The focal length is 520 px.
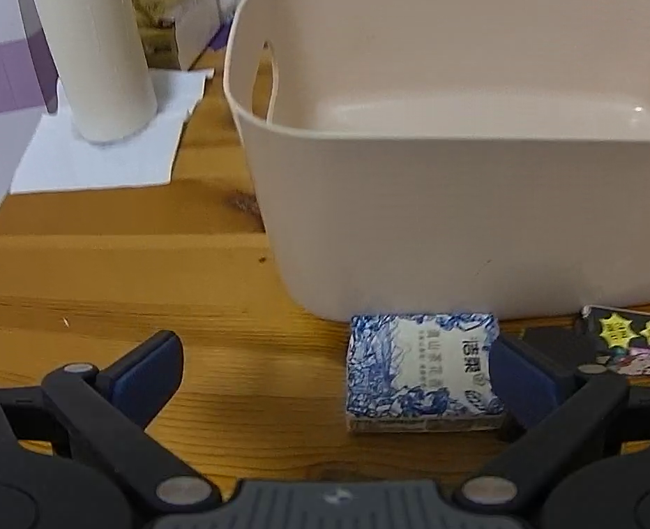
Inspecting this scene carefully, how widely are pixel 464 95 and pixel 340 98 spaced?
8.7 centimetres

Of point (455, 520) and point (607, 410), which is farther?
point (607, 410)

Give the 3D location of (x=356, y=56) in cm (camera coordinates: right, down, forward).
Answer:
(2.0, -13.7, 32.3)

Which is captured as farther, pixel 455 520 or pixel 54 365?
pixel 54 365

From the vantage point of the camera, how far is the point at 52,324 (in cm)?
25.4

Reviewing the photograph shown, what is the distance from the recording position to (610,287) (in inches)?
8.10

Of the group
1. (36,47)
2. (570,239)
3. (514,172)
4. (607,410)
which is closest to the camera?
(607,410)

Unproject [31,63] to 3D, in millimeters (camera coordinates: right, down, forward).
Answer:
(-356, -232, 520)

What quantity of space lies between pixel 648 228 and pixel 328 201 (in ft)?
0.404

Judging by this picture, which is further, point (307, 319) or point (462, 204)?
point (307, 319)

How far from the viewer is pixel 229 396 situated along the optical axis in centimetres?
22.5

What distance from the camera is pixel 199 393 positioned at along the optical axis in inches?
8.92

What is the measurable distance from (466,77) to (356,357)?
224 millimetres

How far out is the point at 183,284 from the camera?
0.267 metres

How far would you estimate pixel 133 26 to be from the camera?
12.28 inches

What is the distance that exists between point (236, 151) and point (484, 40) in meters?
0.182

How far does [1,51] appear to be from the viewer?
50.7cm

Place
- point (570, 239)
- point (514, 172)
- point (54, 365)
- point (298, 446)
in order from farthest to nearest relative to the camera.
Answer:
point (54, 365) > point (298, 446) > point (570, 239) > point (514, 172)

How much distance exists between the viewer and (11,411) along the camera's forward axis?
8.6cm

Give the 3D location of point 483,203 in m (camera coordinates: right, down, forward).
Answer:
(0.052, -0.019, 0.163)

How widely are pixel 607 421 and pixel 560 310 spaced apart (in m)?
0.153

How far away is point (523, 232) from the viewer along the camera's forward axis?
0.174 meters

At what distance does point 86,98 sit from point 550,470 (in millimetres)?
352
